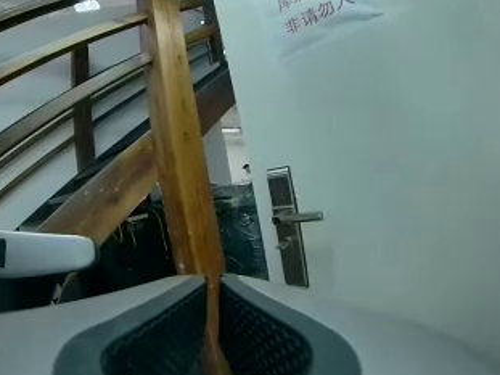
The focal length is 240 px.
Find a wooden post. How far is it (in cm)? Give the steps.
Location: (180, 166)
Opposite edges: (163, 189), (208, 182)
Apparent size = √((208 − 163)² + (189 − 182)²) = 46 px
Actual size ≈ 18.5 cm
Distance = focal length × actual size ÷ apparent size = 240 × 18.5 ÷ 46 = 96.5 cm
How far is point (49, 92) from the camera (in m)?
1.91
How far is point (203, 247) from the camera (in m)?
0.93
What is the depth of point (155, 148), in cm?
101.9
